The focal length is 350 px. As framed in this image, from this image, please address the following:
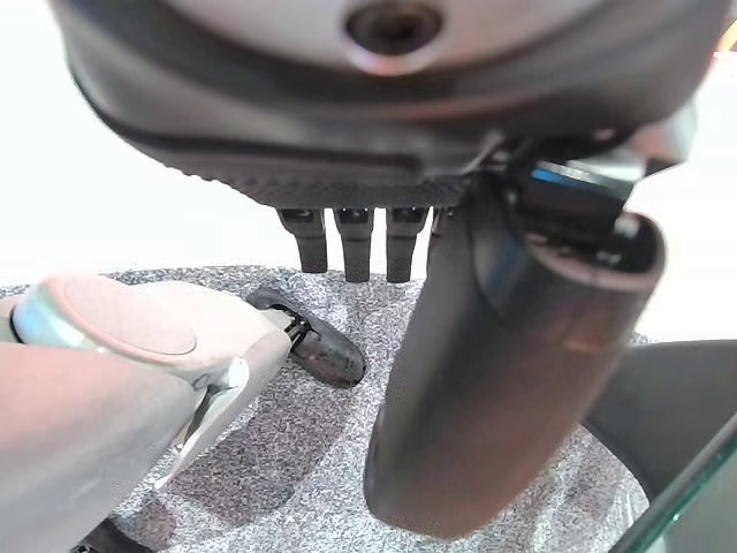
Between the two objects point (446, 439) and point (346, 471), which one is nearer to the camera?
point (446, 439)

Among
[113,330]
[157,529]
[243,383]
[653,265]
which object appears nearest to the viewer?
[653,265]

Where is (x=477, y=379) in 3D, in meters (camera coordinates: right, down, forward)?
(0.017, 0.015, 0.062)

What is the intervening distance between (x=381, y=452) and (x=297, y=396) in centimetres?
43.1

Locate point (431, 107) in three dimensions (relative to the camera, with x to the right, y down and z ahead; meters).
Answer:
(0.006, -0.025, 0.047)

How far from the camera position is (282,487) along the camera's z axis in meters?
0.478

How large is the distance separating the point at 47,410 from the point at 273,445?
0.418 meters

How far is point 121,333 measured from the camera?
0.489 feet

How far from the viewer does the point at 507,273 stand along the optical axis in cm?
5.5

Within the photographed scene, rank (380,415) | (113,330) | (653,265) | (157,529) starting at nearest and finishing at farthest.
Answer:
1. (653,265)
2. (380,415)
3. (113,330)
4. (157,529)

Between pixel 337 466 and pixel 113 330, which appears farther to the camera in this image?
pixel 337 466

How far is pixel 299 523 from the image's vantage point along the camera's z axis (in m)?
0.478

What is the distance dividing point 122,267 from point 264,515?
38.2 centimetres

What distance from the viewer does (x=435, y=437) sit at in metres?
0.073

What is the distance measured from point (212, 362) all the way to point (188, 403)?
0.025m

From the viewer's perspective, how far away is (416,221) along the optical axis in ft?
0.490

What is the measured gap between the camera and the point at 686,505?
0.171 meters

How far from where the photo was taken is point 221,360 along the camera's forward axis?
7.86 inches

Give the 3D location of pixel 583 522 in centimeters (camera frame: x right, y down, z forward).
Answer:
(31.1, 35.9, 54.7)

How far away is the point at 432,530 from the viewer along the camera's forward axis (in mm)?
92

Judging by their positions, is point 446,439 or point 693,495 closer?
point 446,439

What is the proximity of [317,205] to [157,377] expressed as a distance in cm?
11.2

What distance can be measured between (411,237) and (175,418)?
0.456 feet
